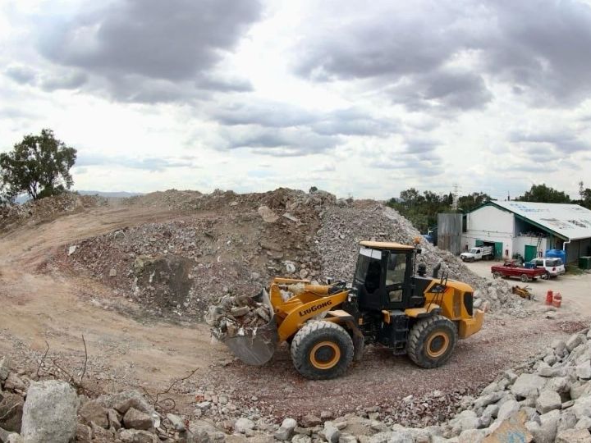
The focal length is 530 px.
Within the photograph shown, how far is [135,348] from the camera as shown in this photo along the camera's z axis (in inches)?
415

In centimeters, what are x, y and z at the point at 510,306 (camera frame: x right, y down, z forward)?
(632, 249, 1534)

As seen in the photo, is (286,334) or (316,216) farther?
(316,216)

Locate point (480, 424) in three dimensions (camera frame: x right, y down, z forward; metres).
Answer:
(2.61, 2.86, 7.39)

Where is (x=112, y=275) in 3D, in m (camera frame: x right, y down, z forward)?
(-4.91, 1.45, 14.74)

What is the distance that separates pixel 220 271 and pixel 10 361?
705 centimetres

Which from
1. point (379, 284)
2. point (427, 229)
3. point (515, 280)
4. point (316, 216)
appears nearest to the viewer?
point (379, 284)

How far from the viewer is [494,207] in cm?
3079

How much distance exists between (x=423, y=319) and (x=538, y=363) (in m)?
2.38

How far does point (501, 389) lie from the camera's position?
342 inches

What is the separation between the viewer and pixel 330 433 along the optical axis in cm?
705

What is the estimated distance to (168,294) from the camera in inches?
540

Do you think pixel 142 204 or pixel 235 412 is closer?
pixel 235 412

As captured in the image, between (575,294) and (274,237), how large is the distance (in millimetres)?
12038

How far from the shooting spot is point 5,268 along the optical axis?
15.6 m

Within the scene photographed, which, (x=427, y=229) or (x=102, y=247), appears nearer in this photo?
(x=102, y=247)

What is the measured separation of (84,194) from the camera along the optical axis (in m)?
29.0

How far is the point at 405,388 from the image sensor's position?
887 cm

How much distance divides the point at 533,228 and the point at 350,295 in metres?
24.5

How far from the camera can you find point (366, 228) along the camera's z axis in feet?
58.5

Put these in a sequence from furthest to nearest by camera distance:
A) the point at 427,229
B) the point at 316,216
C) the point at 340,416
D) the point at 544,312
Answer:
the point at 427,229 > the point at 316,216 > the point at 544,312 > the point at 340,416

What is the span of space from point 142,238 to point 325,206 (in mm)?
6502

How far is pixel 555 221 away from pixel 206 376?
2841 cm
